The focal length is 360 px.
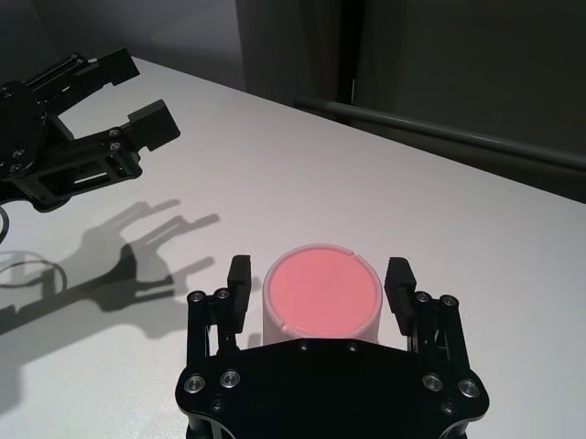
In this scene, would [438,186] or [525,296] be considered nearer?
[525,296]

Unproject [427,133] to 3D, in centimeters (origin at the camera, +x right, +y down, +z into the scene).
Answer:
(23.6, -16.0, 64.3)

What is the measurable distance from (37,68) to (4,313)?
694 millimetres

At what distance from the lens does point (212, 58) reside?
0.56m

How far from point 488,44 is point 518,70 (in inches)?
3.01

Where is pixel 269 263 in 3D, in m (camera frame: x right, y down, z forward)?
(-0.019, 0.031, 0.274)

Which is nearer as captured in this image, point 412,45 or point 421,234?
point 421,234

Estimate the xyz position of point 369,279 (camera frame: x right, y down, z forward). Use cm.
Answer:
(3.3, 2.5, 16.1)

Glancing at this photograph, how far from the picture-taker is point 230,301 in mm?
151

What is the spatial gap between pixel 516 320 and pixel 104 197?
34.8 centimetres

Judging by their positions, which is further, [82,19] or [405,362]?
[82,19]

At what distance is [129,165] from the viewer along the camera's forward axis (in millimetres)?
164

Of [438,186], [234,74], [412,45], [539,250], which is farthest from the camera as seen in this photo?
[412,45]

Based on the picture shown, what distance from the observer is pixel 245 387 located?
0.334 ft

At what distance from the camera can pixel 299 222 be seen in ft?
1.00

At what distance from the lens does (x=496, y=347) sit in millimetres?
222

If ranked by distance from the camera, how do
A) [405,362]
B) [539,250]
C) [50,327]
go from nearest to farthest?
[405,362] → [50,327] → [539,250]

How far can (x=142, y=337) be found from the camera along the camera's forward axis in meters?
0.23

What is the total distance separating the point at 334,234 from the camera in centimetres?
29.4

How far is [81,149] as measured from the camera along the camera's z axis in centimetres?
15.7

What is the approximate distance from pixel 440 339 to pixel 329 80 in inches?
31.78

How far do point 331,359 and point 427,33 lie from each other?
2.536ft

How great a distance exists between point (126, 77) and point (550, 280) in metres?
0.32
